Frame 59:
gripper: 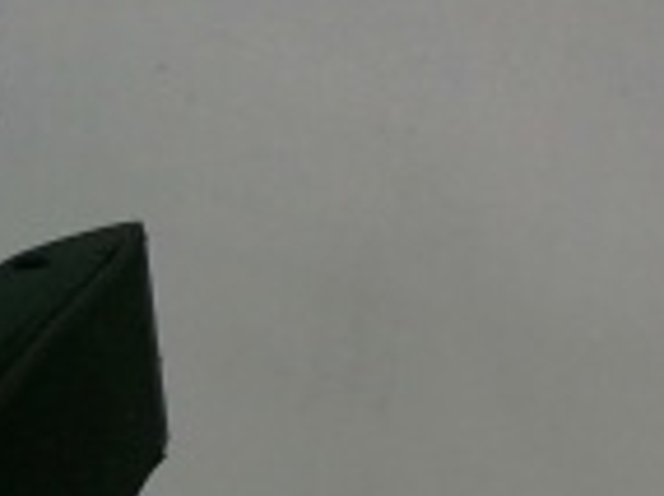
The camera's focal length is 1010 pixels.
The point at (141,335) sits 9.8 centimetres from the camera.
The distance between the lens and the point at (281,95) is 28.9 centimetres.
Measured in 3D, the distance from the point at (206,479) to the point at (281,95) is 12.1 centimetres.
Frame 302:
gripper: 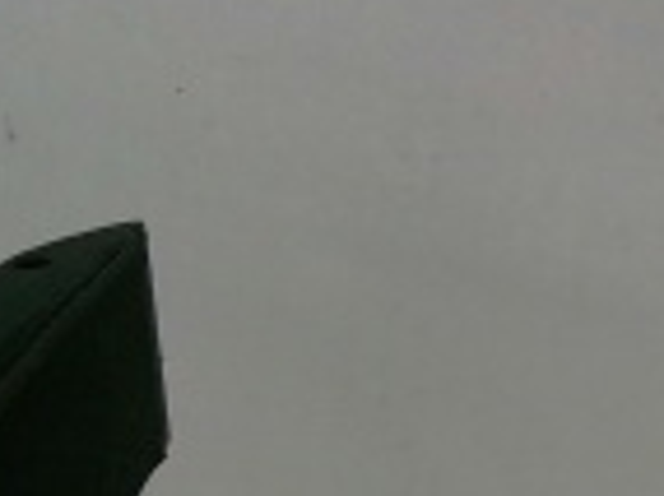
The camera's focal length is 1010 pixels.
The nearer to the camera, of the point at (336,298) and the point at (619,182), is the point at (619,182).
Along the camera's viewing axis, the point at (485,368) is 26.9 centimetres out.
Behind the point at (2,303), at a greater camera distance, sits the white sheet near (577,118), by 15.9 centimetres.
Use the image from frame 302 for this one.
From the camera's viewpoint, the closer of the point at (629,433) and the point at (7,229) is the point at (629,433).
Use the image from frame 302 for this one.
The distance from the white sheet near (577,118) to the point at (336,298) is 8.4 centimetres.
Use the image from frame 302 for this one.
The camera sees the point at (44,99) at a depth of 30.5 centimetres.
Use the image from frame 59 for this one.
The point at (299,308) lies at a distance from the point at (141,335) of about 20.3 centimetres.
